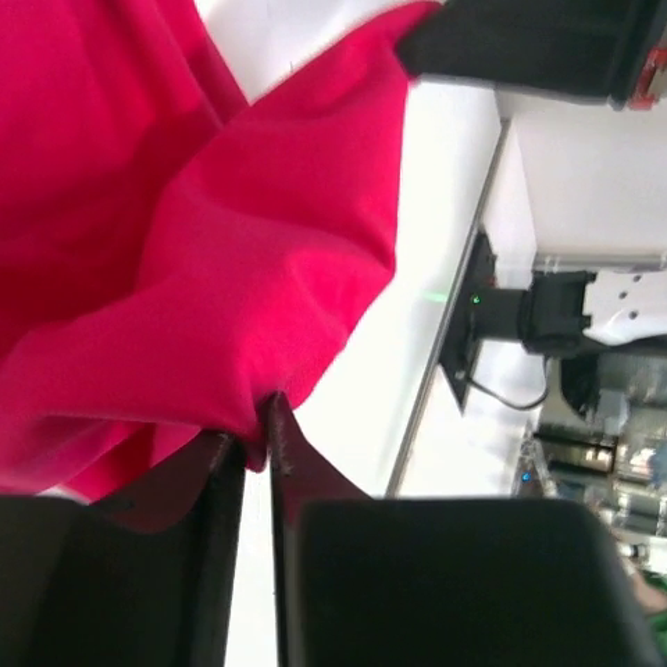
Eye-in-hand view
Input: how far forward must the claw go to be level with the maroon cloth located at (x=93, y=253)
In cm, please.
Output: about 8.8 centimeters
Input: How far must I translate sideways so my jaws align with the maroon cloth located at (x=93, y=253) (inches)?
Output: left: 2.8 inches
